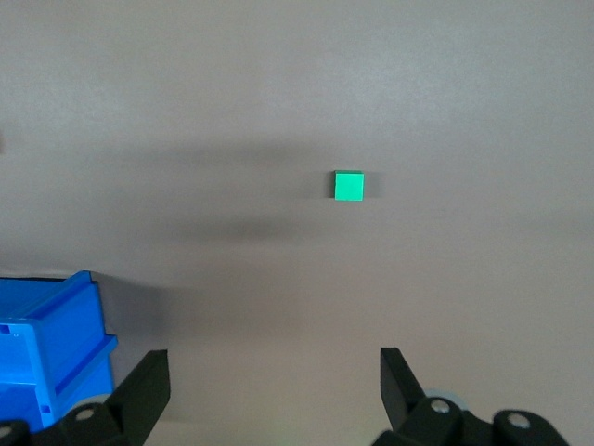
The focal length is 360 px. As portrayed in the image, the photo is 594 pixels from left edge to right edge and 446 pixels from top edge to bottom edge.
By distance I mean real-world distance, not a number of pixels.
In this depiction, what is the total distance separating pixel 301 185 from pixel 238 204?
94 millimetres

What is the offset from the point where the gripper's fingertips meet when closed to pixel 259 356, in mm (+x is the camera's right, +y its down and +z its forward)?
(-54, 155, 420)

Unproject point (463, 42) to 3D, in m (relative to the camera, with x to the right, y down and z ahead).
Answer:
(0.198, -0.220, 0.430)

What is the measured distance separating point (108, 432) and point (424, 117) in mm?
462

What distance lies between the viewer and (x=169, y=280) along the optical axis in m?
0.558

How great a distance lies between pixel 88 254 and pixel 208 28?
37.9 cm

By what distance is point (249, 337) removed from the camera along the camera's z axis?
1.888ft

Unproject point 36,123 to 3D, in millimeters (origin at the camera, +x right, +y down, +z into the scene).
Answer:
(-373, -144, 505)

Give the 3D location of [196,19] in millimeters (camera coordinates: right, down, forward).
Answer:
(-129, -258, 448)

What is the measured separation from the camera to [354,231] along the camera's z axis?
0.510 m

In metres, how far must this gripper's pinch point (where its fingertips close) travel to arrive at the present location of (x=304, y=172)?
0.354

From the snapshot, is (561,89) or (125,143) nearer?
(561,89)

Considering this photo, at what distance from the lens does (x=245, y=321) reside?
1.860ft

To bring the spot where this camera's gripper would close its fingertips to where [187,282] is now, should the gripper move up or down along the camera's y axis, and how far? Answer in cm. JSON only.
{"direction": "down", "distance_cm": 2.9}

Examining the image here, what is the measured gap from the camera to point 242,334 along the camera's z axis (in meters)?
0.574

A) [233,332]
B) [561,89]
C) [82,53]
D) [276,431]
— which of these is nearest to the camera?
[561,89]

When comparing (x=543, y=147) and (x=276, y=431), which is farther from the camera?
(x=276, y=431)

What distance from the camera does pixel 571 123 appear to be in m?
0.445

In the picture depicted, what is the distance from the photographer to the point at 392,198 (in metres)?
0.492

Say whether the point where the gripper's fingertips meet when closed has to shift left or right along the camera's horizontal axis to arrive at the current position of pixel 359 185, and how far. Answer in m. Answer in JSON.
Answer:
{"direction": "right", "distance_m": 0.088}

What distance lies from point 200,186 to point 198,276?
0.463 ft

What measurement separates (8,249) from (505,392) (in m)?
0.822

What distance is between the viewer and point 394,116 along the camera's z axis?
0.461 m

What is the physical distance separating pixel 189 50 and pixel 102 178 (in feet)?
0.731

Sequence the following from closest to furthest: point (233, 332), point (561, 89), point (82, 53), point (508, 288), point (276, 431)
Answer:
point (561, 89), point (82, 53), point (508, 288), point (233, 332), point (276, 431)

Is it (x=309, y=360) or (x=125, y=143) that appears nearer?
(x=125, y=143)

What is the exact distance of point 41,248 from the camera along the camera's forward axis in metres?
0.562
